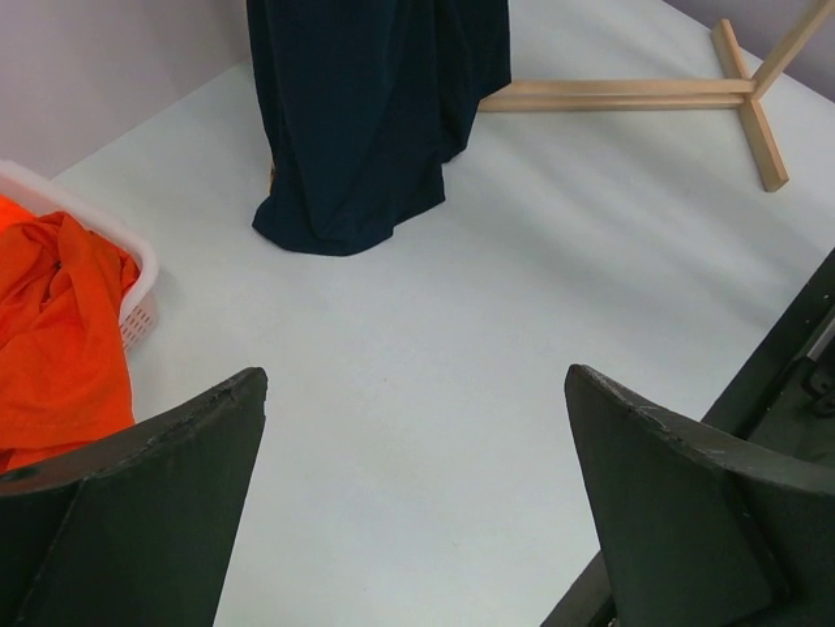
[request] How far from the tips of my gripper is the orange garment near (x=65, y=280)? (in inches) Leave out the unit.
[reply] 13.9
